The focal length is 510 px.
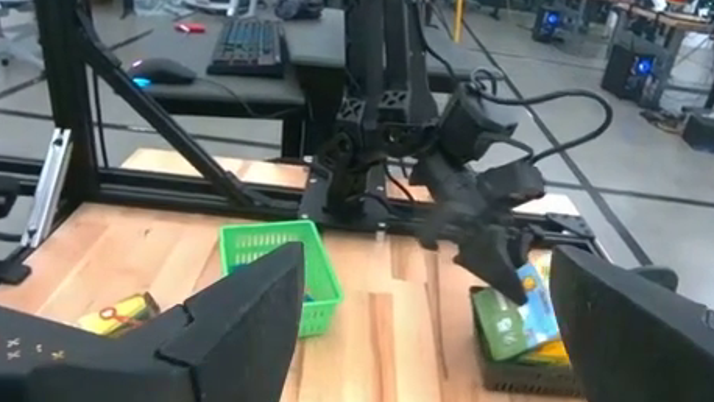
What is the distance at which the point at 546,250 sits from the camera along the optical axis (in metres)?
0.74

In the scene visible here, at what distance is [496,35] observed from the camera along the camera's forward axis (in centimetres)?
514.7

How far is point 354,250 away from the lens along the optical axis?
0.69m

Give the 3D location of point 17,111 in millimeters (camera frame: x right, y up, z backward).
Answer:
(-1839, 492, -2841)

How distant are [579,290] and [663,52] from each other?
16.450 feet

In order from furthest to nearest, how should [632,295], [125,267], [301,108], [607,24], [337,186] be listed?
[607,24], [301,108], [337,186], [125,267], [632,295]

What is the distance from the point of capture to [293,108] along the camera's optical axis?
1013 millimetres

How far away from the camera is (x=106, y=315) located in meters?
0.52

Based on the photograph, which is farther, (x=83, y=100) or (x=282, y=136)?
(x=282, y=136)

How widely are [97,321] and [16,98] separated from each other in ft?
10.13

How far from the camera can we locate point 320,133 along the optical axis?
3.476 ft

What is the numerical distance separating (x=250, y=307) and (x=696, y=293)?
8.394ft

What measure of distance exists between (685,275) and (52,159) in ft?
8.15

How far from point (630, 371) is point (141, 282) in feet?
1.95

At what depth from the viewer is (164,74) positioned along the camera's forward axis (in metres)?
0.99

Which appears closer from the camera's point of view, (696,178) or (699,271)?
(699,271)

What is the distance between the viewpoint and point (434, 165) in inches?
22.50

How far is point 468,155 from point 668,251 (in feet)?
7.65

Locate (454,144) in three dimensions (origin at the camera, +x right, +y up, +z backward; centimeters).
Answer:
(10.8, 6.3, -55.2)

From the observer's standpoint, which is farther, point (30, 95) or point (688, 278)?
point (30, 95)

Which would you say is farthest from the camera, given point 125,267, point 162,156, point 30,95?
point 30,95

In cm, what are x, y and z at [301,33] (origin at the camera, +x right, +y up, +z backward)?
(-12.6, 39.0, -116.7)

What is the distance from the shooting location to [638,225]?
2.58 m
